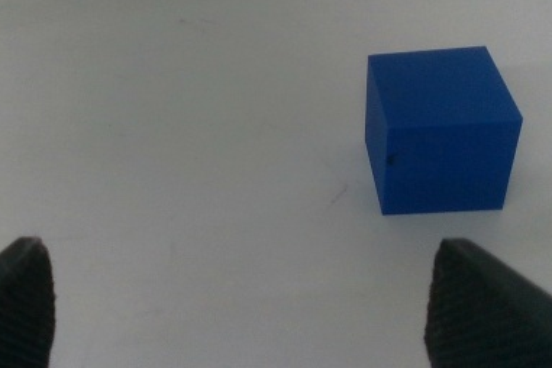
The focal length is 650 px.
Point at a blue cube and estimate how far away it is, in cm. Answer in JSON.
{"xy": [444, 119], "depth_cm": 25.5}
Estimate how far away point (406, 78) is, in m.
0.28
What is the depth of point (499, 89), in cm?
26.4
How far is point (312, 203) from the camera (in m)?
0.30
